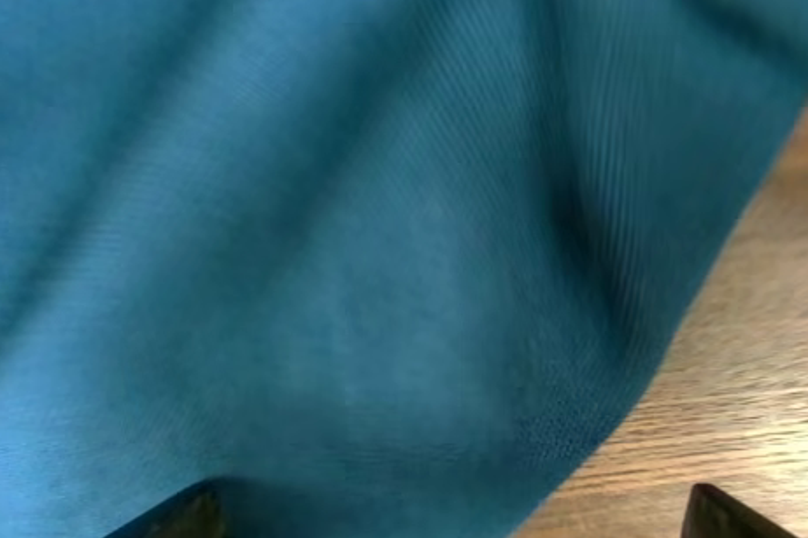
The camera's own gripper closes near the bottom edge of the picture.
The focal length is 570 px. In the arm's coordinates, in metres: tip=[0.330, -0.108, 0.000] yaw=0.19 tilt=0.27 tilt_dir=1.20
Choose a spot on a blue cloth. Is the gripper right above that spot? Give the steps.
Blue cloth: at (311, 228)
Going straight down, the gripper lands at: (444, 480)
Offset right in the image ≈ -0.022 m
Offset up in the image ≈ 0.047 m
Image right, in the arm's axes = (cos(yaw), sin(yaw)) = (cos(0.19), sin(0.19)) = (0.982, 0.189)
Image up, in the arm's axes = (-sin(yaw), cos(yaw)) = (-0.189, 0.982)
Move = offset right × image right + offset up × image up = -0.022 × (0.982, 0.189) + 0.047 × (-0.189, 0.982) = (-0.030, 0.042) m
New position = tip + move = (0.330, -0.108) + (-0.030, 0.042) = (0.300, -0.066) m
Length of the move = √((-0.030)² + 0.042²) = 0.052 m
Lined up (within 0.02 m)? 0.052 ≥ 0.02, so no
